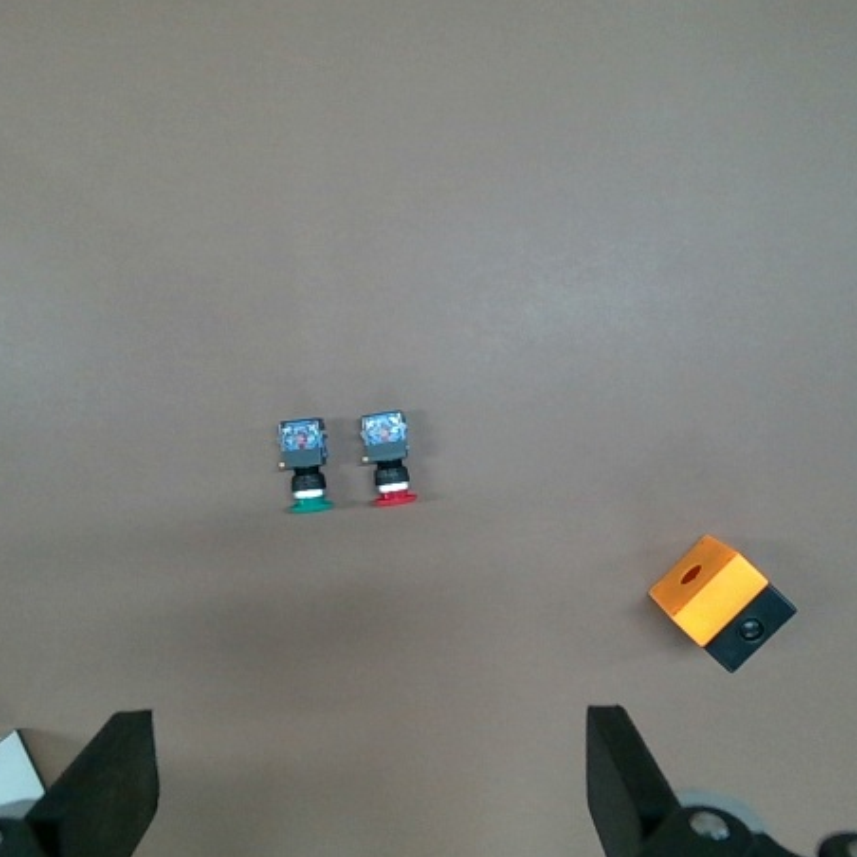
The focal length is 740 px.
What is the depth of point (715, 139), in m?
0.597
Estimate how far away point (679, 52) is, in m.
0.592
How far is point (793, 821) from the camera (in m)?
0.653
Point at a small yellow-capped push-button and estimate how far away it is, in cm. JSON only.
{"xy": [725, 603], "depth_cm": 55.7}
